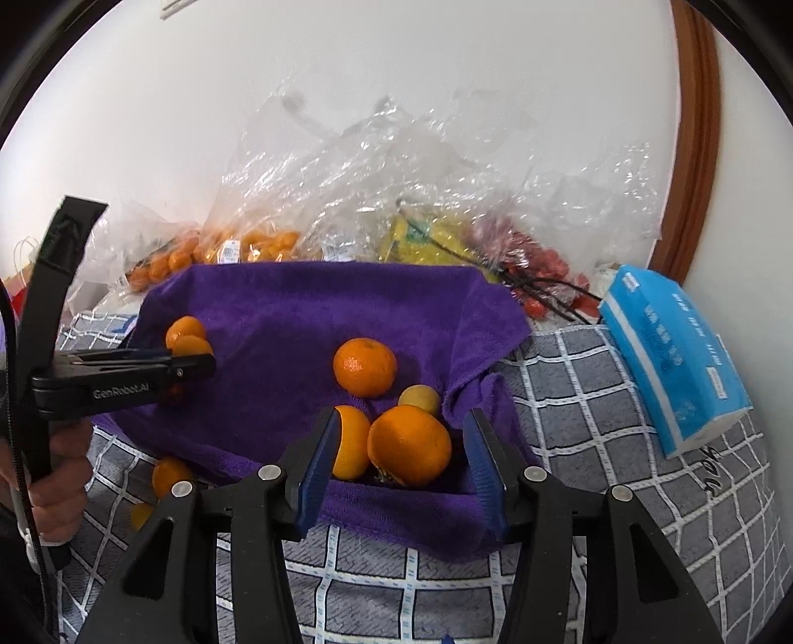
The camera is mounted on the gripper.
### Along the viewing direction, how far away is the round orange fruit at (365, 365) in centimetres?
18.8

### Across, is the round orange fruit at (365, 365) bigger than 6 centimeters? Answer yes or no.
no

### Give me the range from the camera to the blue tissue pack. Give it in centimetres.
19.8

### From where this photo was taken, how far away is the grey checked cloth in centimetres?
11.2

